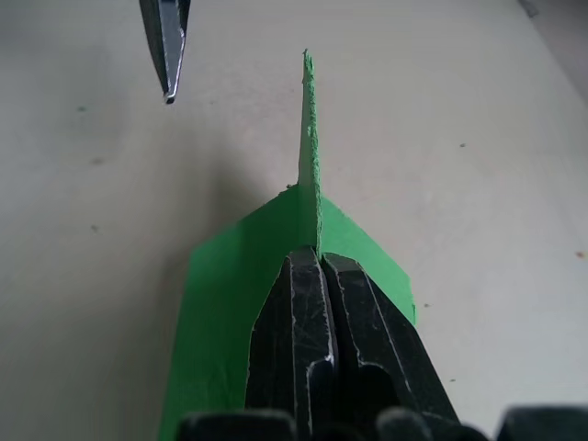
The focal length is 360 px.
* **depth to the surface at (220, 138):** 173 millimetres
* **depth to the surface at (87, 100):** 174 millimetres
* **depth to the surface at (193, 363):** 120 millimetres
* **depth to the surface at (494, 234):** 165 millimetres
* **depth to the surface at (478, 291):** 149 millimetres
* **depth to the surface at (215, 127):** 176 millimetres
